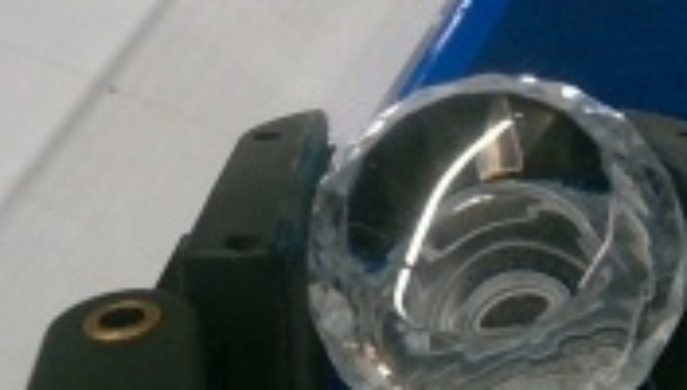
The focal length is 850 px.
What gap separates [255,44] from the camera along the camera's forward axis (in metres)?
0.195

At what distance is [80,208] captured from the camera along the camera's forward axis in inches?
7.30

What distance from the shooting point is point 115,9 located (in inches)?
8.30

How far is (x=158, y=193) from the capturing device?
18.2cm

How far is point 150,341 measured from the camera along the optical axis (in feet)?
0.246

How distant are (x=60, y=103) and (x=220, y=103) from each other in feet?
0.129

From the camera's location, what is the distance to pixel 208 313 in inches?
3.18

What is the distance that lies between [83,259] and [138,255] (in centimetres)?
1.2

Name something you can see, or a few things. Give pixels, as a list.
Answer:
- stamp (493, 259)

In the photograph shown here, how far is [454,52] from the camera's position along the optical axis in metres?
0.159

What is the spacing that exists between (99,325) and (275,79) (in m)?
0.117

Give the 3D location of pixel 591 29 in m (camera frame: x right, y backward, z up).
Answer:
(0.046, -0.156, 0.031)

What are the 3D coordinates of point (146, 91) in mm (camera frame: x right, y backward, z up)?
(-43, -196, 23)

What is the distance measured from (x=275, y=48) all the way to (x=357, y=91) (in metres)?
0.024

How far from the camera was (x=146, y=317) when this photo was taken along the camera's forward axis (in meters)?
0.078
